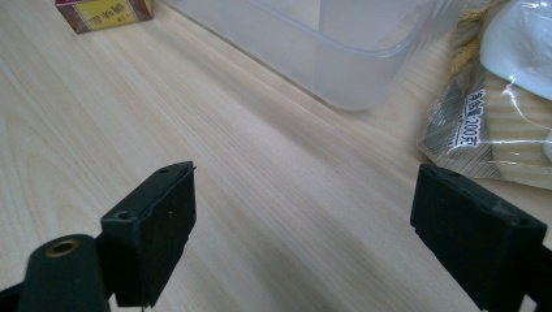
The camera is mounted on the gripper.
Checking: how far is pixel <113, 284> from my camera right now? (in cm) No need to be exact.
6 cm
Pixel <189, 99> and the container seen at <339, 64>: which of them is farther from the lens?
Pixel <189, 99>
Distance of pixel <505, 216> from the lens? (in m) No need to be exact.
0.06 m
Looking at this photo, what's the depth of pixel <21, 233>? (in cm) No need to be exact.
14 cm
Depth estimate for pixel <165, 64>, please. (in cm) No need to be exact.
19 cm
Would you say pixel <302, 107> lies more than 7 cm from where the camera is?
Yes
